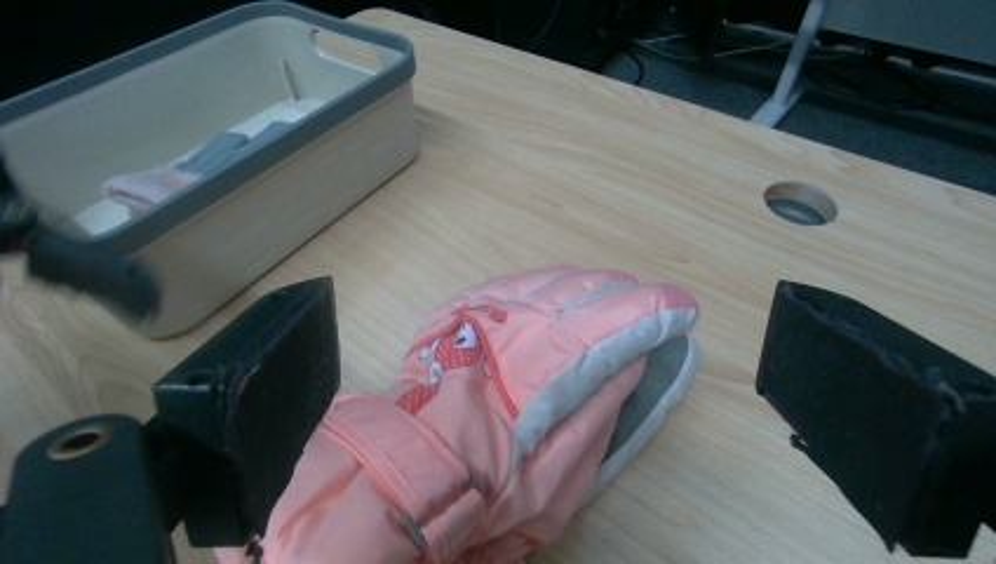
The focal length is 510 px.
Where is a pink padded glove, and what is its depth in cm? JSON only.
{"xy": [454, 464], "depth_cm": 15.6}
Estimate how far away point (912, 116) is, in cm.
148.2
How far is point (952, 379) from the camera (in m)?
0.061
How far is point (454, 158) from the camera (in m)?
0.421
